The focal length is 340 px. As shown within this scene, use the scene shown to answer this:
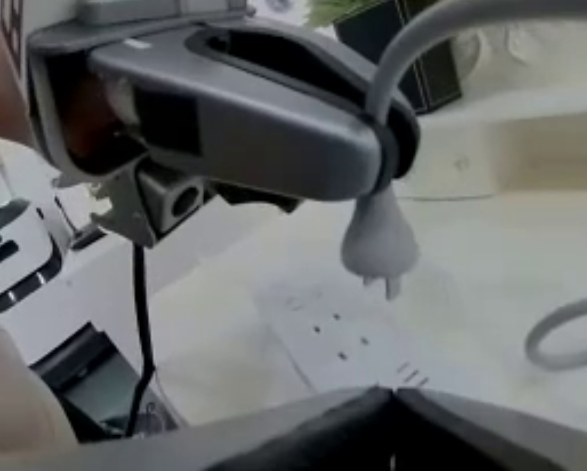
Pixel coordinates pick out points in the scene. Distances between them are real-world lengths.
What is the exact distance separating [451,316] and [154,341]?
292 mm

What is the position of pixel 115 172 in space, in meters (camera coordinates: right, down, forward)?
(-0.077, -0.025, 0.147)

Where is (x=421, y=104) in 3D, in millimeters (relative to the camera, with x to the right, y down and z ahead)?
(123, -133, 314)

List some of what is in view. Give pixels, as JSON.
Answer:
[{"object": "white power strip", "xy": [341, 323]}]

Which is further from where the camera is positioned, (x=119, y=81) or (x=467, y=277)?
(x=467, y=277)

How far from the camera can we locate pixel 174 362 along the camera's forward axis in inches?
11.89

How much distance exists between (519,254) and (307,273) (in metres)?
0.192

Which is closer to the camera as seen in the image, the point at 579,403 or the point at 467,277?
the point at 579,403

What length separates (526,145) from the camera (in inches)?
11.27

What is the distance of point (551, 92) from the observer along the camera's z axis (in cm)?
26.2

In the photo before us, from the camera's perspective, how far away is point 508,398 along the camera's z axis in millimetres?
134

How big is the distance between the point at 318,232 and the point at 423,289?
0.190 metres

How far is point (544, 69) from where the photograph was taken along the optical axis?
0.280 m

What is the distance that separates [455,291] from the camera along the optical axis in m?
0.220

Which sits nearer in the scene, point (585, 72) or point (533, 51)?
point (585, 72)

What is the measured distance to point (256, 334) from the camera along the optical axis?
10.98 inches

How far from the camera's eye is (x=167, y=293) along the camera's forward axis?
44.4 centimetres

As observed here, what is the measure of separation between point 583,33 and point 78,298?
1.067m
